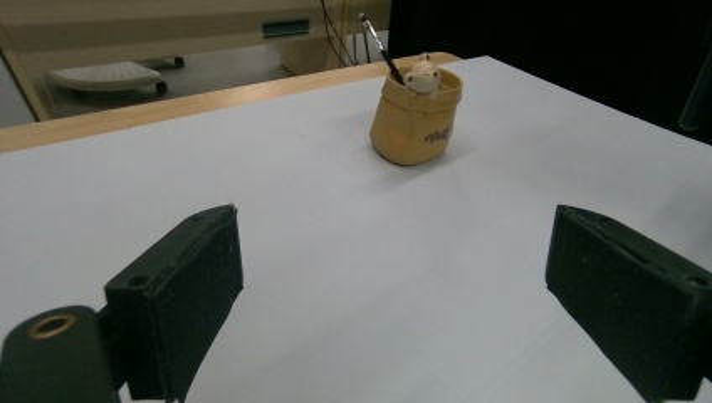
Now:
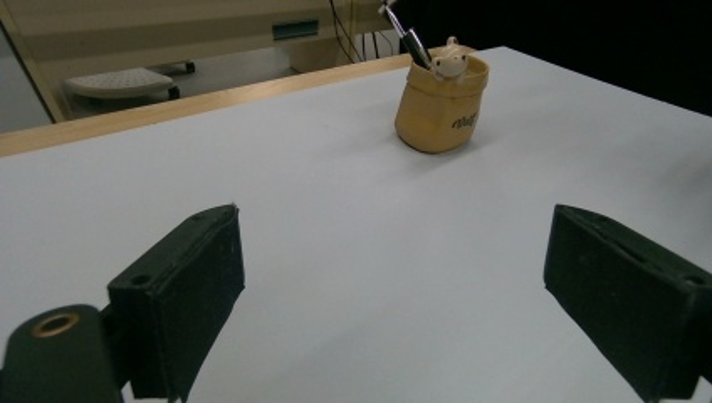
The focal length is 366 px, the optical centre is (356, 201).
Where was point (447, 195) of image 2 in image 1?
[416, 209]
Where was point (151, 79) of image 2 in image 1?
[139, 73]
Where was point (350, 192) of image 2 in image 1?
[320, 204]
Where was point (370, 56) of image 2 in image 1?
[361, 57]
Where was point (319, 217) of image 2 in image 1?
[287, 230]
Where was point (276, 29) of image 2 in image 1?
[266, 27]
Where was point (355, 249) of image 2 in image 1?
[319, 263]
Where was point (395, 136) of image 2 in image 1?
[371, 148]
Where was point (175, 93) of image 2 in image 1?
[163, 88]
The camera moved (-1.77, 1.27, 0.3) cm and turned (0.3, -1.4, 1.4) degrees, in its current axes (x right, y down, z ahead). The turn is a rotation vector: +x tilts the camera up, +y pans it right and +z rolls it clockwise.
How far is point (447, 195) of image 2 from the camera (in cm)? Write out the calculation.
In image 1: (416, 209)
Lens distortion: small
Without the rotation = (416, 209) rotated by (-0.3, 1.4, -1.4) degrees = (425, 209)
Parallax in x = 425 − 447 = -22 px
Pixels from centre = 425 − 356 = 69 px
Depth = (focal length × move right − pixels from centre × move ahead) ÷ parallax = (366 × (-1.77) − 69 × 0.3) ÷ (-22) = (-647.82 − 20.7) ÷ (-22) = -668.52 ÷ (-22) = 30.4 cm
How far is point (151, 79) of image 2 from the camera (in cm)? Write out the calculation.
In image 1: (139, 73)
Lens distortion: small
Without the rotation = (139, 73) rotated by (-0.3, 1.4, -1.4) degrees = (148, 82)
Parallax in x = 148 − 151 = -3 px, too small to triangulate
Depth by eye ≈ 168.7 cm
